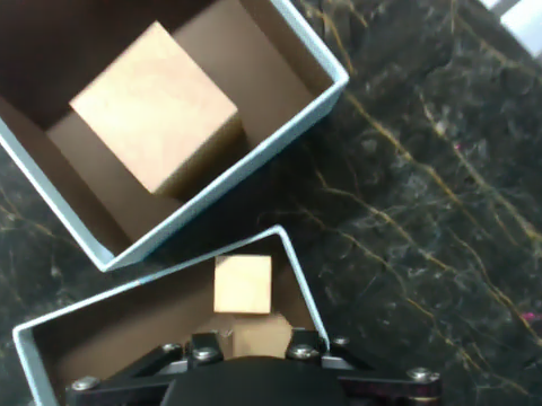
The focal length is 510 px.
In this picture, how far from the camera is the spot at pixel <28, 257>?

307 millimeters.

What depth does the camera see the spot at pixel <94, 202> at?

294 millimeters.

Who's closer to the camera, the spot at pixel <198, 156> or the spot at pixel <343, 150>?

The spot at pixel <198, 156>.

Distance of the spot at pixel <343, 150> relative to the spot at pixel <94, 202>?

151 millimeters.

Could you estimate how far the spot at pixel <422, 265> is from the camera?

307 millimeters.

